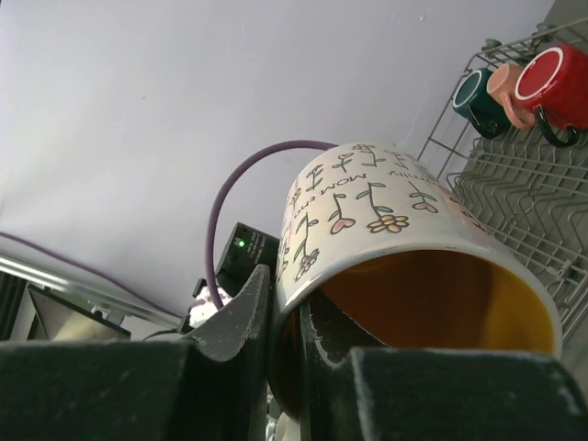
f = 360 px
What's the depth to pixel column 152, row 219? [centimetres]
76.7 centimetres.
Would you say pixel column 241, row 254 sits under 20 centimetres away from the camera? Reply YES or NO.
NO.
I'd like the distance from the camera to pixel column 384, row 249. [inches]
3.7 inches.
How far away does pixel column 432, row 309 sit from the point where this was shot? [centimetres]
16.3 centimetres.
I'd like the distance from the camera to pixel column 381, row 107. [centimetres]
73.3 centimetres.
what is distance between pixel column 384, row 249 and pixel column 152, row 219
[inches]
29.5 inches.
